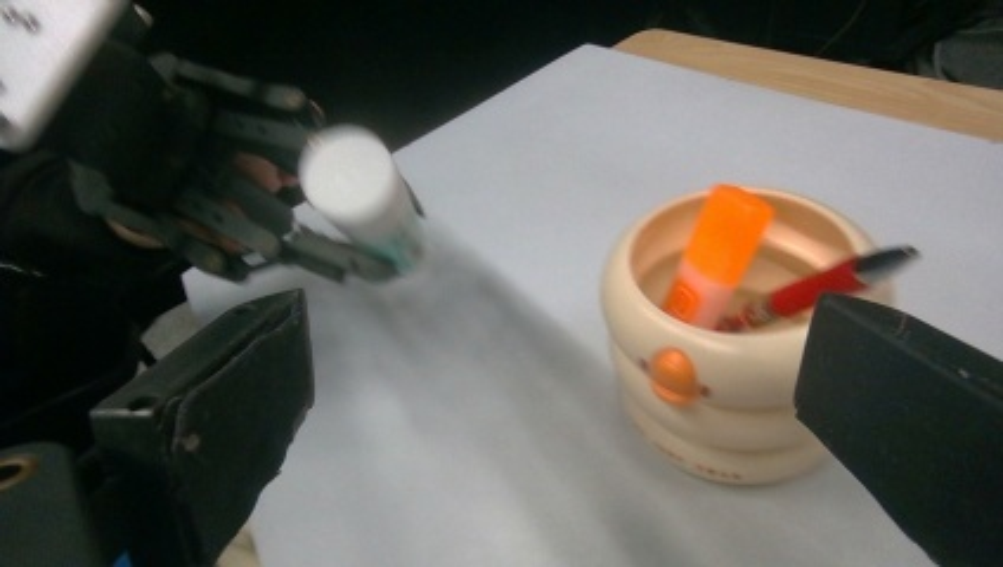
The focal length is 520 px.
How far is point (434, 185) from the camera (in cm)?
47.2
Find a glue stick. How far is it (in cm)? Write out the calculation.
Location: (736, 213)
Endpoints: (690, 244), (744, 269)
Size in the image = √((744 − 690)² + (269 − 244)²) = 60 px
Actual size ≈ 2.4 cm
Distance from the camera = focal length × actual size ÷ size in the image = 520 × 2.4 ÷ 60 = 20.8 cm
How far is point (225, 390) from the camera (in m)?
0.062
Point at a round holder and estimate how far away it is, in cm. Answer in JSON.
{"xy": [713, 412], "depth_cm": 18.9}
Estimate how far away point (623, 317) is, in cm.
19.6
